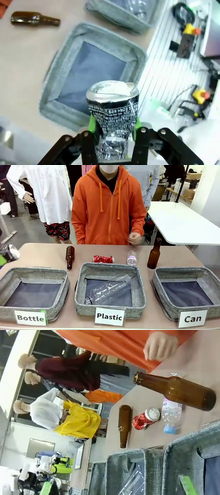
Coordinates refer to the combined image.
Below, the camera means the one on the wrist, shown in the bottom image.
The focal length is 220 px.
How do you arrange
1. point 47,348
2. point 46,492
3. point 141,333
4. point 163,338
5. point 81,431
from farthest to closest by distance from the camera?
point 47,348
point 81,431
point 141,333
point 163,338
point 46,492

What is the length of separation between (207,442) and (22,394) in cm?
467.0

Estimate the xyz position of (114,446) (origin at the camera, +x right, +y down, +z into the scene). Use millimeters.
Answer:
(24, 173, 1099)

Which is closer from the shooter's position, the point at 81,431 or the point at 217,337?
the point at 217,337

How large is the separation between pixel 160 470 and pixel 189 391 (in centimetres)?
21.3

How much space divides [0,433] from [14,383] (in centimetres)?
111.5

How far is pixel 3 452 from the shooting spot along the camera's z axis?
441.6 centimetres

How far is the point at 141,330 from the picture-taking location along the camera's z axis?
0.66 meters

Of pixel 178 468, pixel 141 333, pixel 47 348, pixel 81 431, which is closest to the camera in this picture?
pixel 178 468

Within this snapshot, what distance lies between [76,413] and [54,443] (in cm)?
235.1

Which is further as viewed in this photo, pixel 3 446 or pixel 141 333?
pixel 3 446

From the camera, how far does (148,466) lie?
0.53 metres

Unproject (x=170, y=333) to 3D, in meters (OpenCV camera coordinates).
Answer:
(0.150, -0.201, 0.516)

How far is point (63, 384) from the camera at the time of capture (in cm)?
225.2

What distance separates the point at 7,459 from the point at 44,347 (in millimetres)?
2545

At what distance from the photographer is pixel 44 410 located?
8.094 ft

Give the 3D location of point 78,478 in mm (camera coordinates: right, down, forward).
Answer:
(-440, 918, 2935)

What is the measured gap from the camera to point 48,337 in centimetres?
440.3

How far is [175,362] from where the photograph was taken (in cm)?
67.5

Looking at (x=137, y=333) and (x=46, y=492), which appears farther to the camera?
(x=137, y=333)

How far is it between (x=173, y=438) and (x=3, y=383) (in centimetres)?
438.6

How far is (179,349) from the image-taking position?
66.4cm

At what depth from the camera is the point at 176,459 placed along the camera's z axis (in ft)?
1.51
